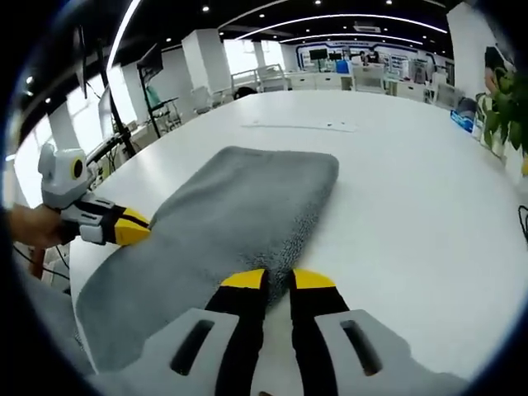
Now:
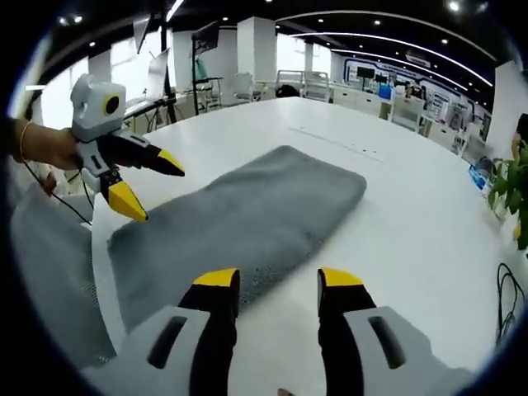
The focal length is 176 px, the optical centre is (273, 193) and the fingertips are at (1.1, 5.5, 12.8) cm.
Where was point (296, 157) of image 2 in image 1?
[243, 156]
